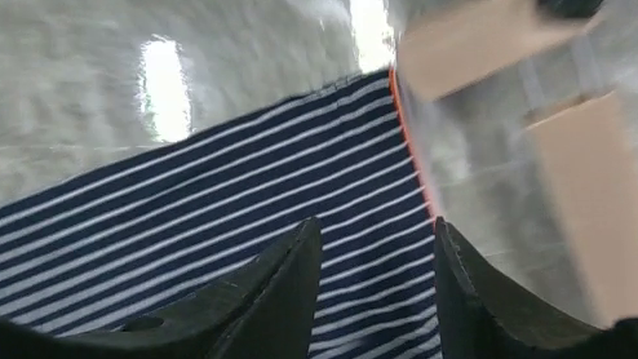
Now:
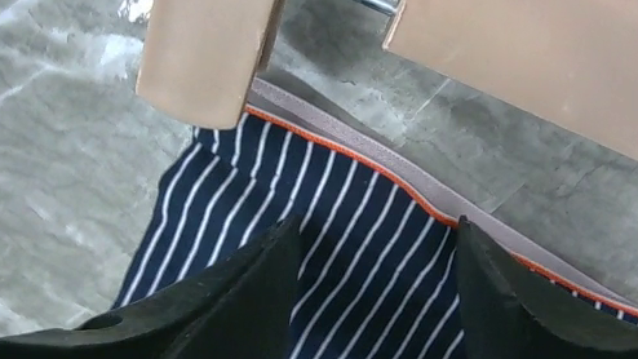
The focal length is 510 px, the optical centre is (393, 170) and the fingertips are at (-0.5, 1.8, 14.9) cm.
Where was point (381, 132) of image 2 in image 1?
[449, 167]
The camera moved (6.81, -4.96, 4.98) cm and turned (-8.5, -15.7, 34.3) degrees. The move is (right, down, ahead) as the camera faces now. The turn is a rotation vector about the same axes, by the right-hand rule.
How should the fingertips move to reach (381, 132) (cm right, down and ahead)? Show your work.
In image 1: (449, 167)
Lens distortion: small
Without the rotation = (449, 167) rotated by (8.5, 15.7, -34.3) degrees = (556, 15)
Shift in x = 556 - 381 = 175 px
Pixels from centre = 556 - 393 = 163 px
Depth = (focal length · move right - pixels from centre · move ahead) / shift = (510 · 6.81 - 163 · 4.98) / 175 = (3473.1 - 811.74) / 175 = 2661.36 / 175 = 15.2 cm
Right of the camera = (x - centre x) · depth / focal length = (381 - 393) · 15.2 / 510 = -0.4 cm
Down from the camera = (y - centre y) · depth / focal length = (132 - 170) · 15.2 / 510 = -1.1 cm
From the fingertips = (right, down, depth) - fingertips = (-0.4, -1.1, 15.2) - (-0.5, 1.8, 14.9) = (0.1, -2.9, 0.3) cm
Between the fingers? no
